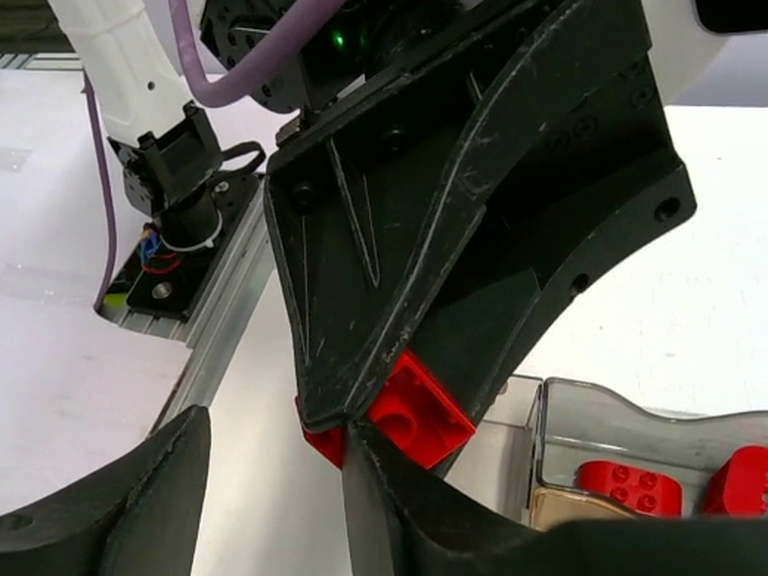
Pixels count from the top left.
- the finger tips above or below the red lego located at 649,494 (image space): above
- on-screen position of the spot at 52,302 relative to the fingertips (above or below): above
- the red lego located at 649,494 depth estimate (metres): 0.361
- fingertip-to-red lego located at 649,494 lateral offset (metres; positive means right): 0.226
